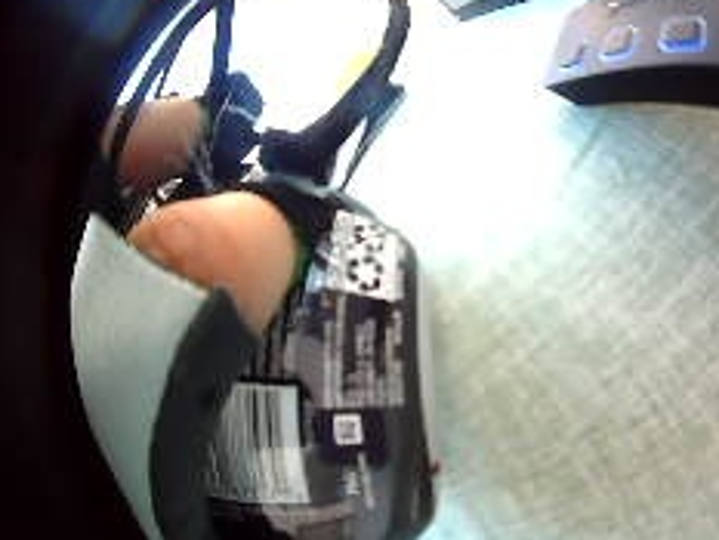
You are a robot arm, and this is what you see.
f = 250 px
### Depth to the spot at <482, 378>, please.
7.0 cm.

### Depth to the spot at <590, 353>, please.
3.9 cm.

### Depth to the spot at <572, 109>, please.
5.1 cm.

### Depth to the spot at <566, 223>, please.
5.2 cm.

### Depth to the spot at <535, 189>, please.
6.3 cm.

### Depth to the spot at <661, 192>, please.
2.6 cm.

